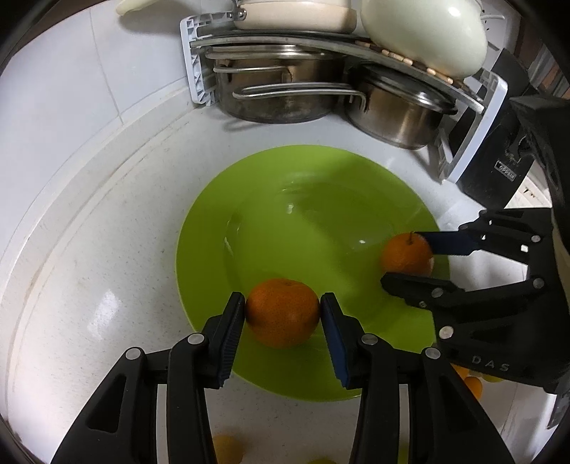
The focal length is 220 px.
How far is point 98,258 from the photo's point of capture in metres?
0.162

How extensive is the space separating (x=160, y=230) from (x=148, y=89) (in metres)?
0.230

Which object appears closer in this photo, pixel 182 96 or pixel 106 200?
pixel 106 200

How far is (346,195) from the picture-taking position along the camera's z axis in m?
0.197

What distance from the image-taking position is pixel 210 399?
0.114 metres

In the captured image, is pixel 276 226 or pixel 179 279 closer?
pixel 179 279

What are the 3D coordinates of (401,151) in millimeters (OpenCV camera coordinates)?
(167, -127, 257)

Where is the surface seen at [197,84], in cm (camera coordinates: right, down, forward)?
(-13.2, -24.7, 25.7)

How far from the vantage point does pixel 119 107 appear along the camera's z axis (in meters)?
0.191

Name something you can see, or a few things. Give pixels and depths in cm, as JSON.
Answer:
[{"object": "orange", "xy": [283, 312], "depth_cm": 9.8}, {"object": "white rack", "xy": [194, 64], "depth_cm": 22.4}, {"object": "green plate", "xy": [285, 221], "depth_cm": 18.2}]

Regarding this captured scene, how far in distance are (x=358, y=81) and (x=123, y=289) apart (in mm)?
354

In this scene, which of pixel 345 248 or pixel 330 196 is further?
pixel 330 196

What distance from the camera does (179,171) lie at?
22.1 centimetres

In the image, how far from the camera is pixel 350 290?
0.500 feet

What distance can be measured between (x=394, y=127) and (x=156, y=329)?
0.343 meters

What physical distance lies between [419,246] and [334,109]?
286 mm

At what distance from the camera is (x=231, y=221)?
0.568 ft

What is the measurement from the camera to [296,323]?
0.318 ft
